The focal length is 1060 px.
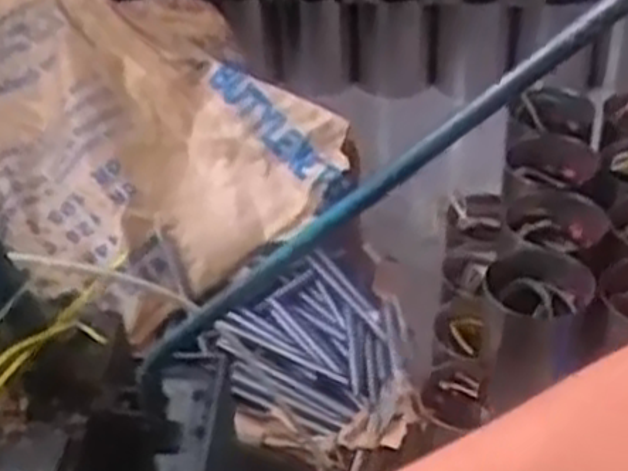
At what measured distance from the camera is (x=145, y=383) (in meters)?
0.662

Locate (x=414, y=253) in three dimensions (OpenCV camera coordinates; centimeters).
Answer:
(13.5, 2.4, 142.0)

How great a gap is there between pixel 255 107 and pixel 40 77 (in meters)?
0.221

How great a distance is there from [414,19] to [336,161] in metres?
0.653

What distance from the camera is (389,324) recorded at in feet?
3.574

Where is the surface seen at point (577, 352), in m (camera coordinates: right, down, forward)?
(0.223, 0.099, 0.887)

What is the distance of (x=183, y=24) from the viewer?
1.218 metres

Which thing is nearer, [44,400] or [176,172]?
[44,400]

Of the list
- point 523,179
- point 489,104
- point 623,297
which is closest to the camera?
point 489,104

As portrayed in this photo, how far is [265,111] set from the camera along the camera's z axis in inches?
43.12

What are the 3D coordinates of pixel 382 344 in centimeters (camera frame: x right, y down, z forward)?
(7.0, 11.2, 108.4)

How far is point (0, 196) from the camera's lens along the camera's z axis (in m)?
1.049

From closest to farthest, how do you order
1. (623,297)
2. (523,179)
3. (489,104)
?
(489,104)
(623,297)
(523,179)

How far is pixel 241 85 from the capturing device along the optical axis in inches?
43.16

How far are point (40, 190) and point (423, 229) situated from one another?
1.724 feet

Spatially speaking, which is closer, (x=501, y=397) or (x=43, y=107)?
(x=501, y=397)

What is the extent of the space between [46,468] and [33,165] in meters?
0.500

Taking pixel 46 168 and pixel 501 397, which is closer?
pixel 501 397

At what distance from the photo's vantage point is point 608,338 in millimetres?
877

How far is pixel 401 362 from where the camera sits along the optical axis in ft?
3.480

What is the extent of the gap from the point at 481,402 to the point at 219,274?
0.936ft

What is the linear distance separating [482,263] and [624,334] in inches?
11.45

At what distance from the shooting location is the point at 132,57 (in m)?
1.088
